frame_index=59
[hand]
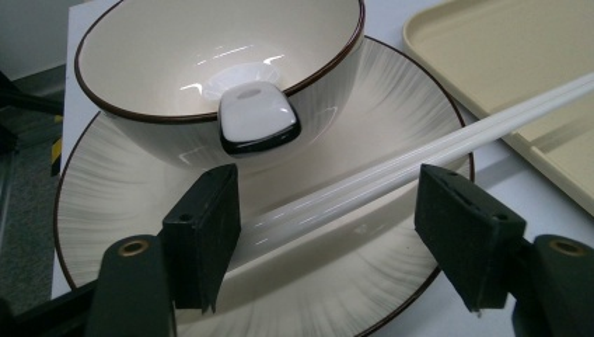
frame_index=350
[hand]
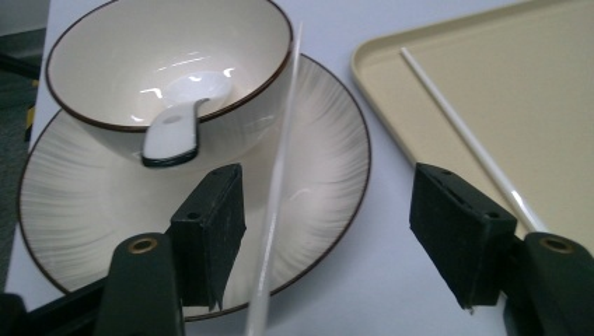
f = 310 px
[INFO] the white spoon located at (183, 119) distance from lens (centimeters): 10.2
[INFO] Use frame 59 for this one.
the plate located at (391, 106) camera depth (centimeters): 16.6
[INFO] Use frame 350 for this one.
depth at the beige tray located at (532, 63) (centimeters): 24.3
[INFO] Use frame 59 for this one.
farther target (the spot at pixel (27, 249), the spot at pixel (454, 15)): spot at pixel (27, 249)
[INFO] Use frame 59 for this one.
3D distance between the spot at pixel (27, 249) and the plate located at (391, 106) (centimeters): 106.0
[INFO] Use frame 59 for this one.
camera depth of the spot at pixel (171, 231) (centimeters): 6.3
